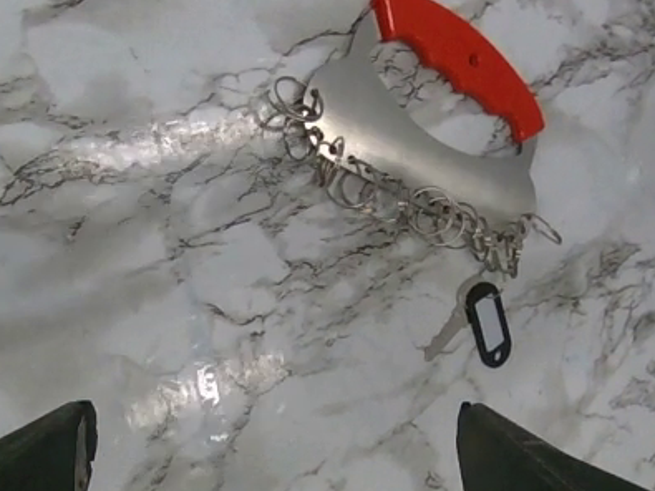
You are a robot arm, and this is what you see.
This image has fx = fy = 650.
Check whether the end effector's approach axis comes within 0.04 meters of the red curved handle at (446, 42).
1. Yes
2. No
2
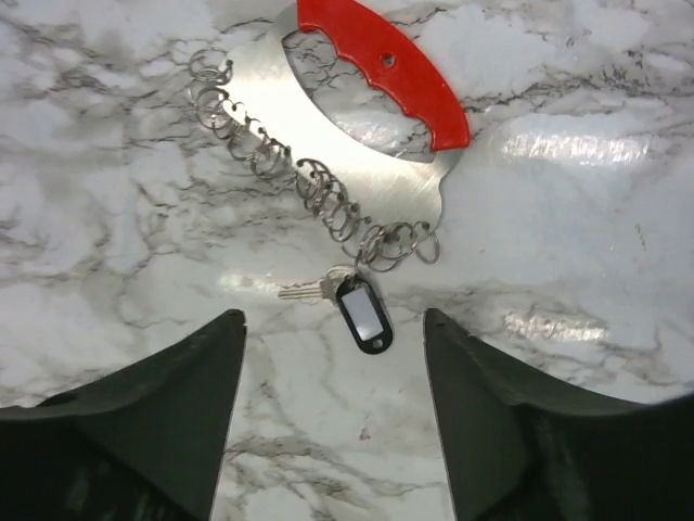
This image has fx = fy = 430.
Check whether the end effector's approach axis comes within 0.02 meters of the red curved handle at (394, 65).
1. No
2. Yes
1
